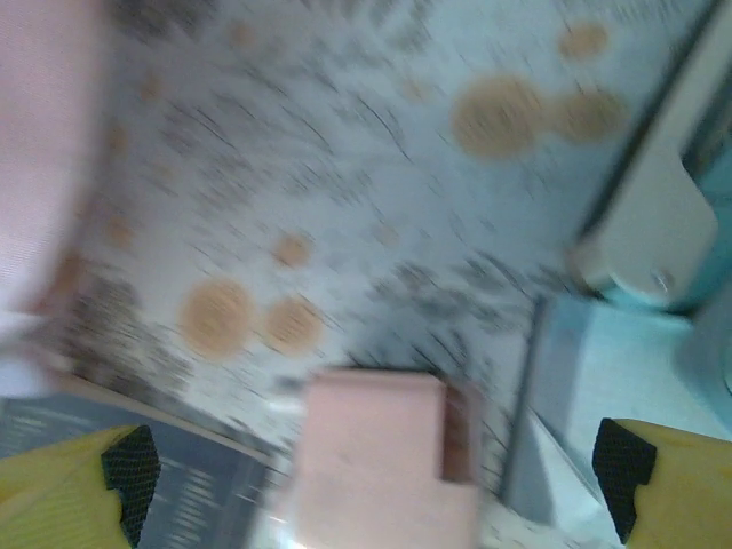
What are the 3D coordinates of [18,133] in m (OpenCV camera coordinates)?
(-0.111, -0.045, 0.140)

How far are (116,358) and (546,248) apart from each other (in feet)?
0.74

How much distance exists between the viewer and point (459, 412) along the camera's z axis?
16.5 cm

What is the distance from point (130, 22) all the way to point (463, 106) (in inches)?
8.35

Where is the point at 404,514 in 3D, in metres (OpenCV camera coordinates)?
(0.011, 0.078, 0.144)

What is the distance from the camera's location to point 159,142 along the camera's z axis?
25.3 centimetres

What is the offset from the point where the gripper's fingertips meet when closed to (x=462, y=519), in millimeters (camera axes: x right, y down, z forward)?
(29, 43, 49)

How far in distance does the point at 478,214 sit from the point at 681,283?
0.285 ft

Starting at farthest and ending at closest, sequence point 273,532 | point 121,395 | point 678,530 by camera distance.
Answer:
1. point 121,395
2. point 273,532
3. point 678,530

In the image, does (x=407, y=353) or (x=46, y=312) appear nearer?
(x=46, y=312)

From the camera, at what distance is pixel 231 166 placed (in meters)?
0.24

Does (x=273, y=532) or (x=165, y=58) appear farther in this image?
(x=165, y=58)

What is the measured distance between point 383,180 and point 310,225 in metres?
0.04

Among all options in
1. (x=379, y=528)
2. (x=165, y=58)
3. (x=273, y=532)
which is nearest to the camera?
(x=379, y=528)

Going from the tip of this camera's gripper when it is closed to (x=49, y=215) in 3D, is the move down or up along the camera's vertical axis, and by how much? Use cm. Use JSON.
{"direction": "up", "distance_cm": 5.4}

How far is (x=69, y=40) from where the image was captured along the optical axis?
14.2 centimetres

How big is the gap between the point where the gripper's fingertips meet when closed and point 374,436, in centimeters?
6.0

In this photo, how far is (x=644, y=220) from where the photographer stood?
0.519ft

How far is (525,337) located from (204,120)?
0.672 ft

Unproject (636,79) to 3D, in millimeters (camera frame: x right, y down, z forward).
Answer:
(125, -91, 207)

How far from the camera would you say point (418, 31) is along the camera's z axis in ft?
0.76

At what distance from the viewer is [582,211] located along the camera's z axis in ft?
0.66

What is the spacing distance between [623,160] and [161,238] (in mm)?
235

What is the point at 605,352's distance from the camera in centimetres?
18.5

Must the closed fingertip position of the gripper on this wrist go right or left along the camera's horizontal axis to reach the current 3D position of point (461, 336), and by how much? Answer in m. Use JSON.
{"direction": "right", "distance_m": 0.041}

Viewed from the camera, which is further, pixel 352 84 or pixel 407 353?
pixel 352 84

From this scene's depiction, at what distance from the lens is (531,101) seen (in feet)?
0.70
